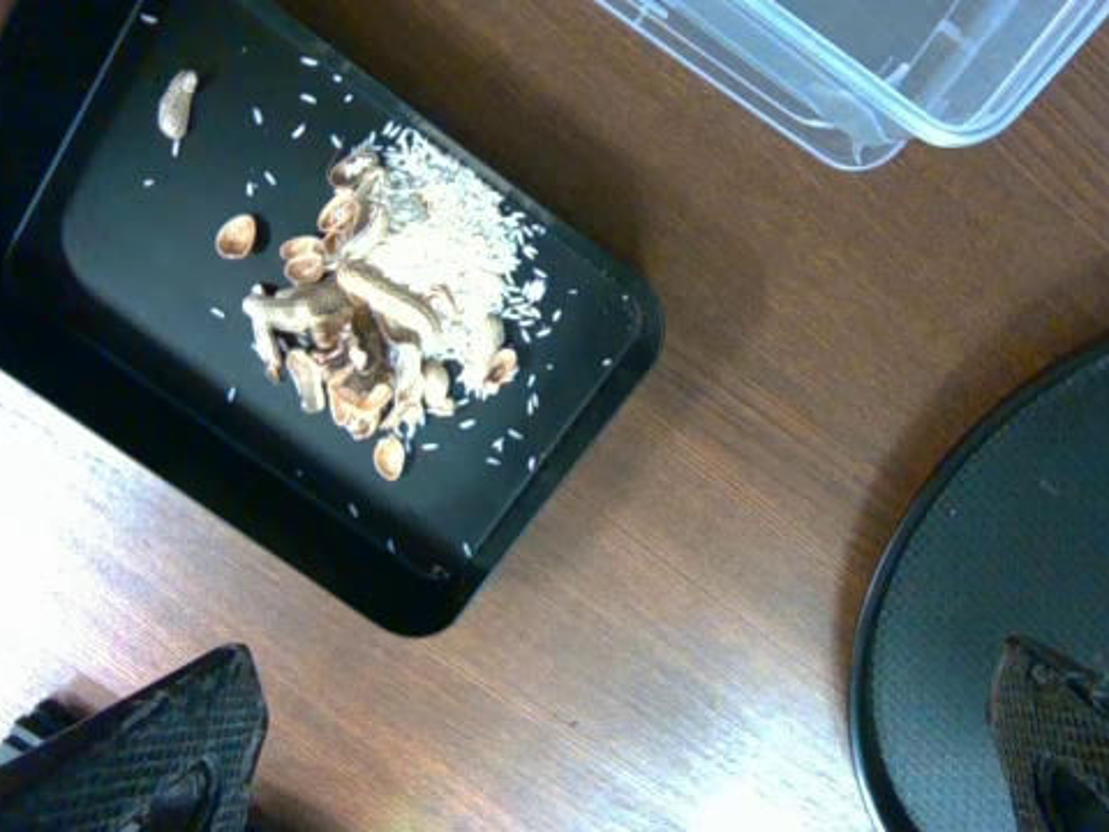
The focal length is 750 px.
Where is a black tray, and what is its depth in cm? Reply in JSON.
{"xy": [63, 269], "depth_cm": 33.6}
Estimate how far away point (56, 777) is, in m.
0.062
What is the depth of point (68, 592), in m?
0.373
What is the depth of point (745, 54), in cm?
30.5
